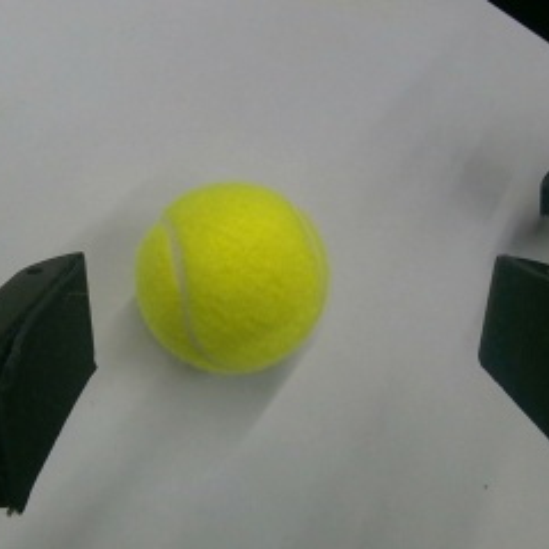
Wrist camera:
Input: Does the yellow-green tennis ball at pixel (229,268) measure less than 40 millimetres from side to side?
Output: no
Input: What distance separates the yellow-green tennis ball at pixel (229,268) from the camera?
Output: It's roughly 5.7 inches from the lens.
